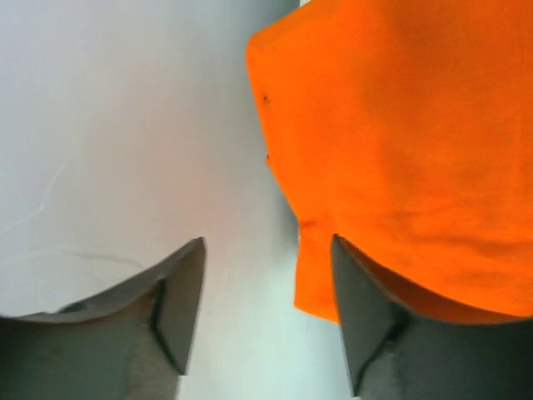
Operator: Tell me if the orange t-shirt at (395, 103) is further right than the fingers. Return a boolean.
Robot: True
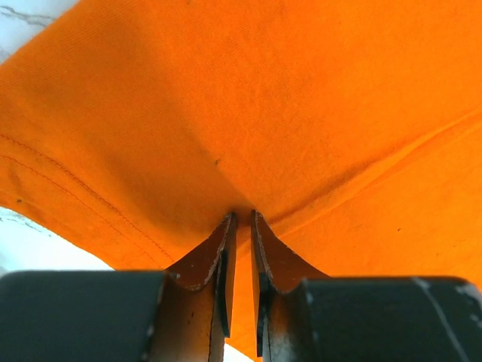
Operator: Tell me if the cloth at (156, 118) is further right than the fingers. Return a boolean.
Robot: False
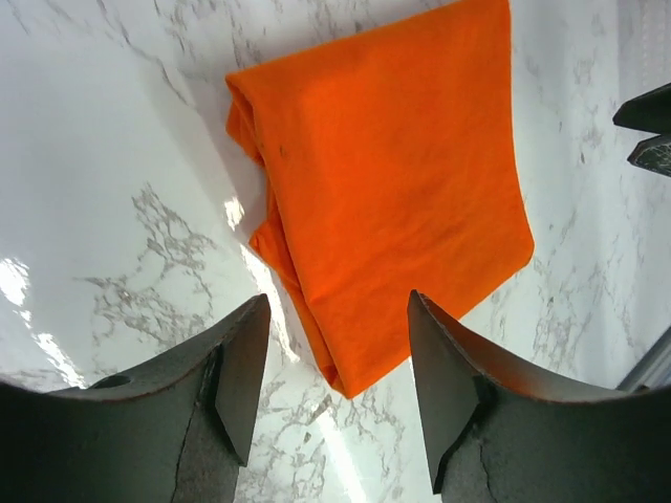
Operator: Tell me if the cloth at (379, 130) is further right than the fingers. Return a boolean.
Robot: True
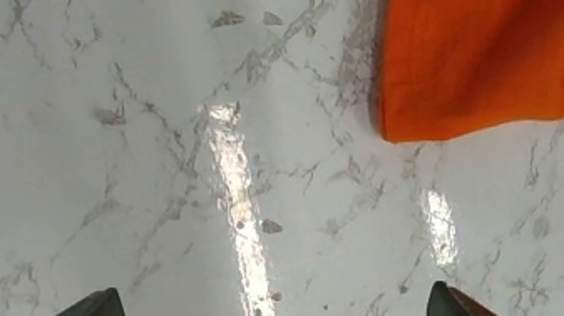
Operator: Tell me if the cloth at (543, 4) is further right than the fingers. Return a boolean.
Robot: True
